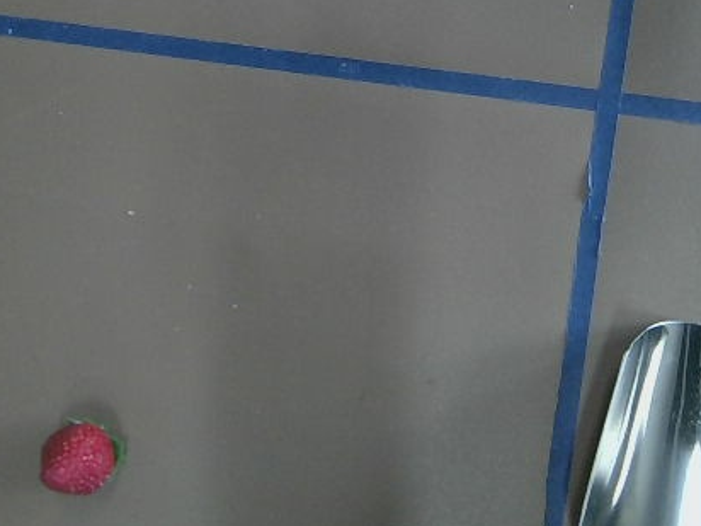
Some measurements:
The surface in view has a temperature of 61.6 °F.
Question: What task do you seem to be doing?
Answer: Unclear, possibly pick-and-place

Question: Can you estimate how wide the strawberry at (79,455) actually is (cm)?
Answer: around 3.3 cm

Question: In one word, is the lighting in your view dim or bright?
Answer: Dim

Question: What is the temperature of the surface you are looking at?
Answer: The surface is at 61.6 °F.

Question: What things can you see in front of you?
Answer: A strawberry, blue tape lines, a shiny metal object

